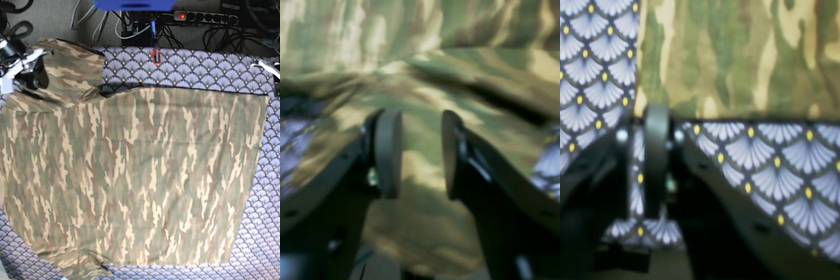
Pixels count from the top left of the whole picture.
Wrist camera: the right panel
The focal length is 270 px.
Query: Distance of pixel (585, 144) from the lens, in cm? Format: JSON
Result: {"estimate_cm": 20.3}
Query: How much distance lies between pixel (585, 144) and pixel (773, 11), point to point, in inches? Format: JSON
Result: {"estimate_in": 7.1}
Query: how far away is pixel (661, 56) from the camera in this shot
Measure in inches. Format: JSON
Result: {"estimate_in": 8.4}
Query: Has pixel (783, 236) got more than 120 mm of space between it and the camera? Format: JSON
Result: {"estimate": false}
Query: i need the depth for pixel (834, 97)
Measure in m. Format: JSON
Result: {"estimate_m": 0.212}
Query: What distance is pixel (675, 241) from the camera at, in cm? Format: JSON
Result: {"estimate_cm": 19.6}
